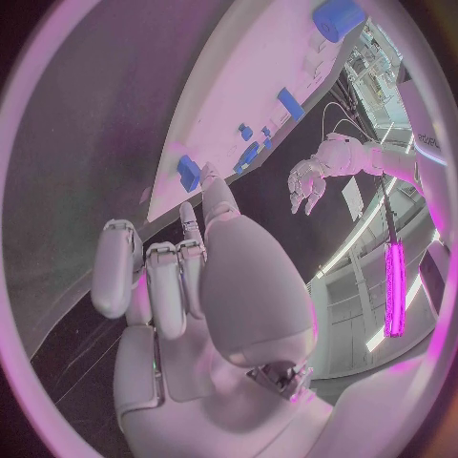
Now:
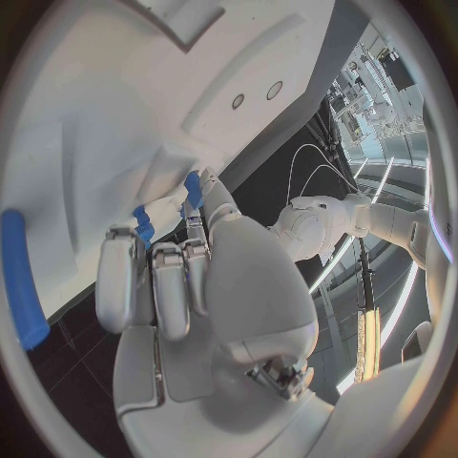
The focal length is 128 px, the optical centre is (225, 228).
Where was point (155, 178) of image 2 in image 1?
[276, 111]
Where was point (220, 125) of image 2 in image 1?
[297, 93]
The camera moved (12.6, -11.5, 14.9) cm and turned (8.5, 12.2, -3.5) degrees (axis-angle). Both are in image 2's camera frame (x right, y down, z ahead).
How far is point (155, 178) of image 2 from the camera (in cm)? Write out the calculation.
Same point in image 1: (276, 111)
Lens distortion: too large to triangulate
Depth by eye ≈ 9.9 cm
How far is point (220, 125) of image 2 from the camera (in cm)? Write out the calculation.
Same point in image 1: (297, 93)
Lens distortion: too large to triangulate
Depth by eye ≈ 10.2 cm
